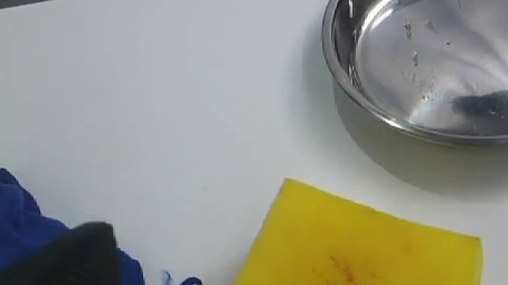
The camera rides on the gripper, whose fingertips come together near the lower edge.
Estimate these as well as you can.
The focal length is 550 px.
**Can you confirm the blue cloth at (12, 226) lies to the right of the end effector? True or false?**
false

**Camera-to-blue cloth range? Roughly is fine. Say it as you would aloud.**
fifteen inches

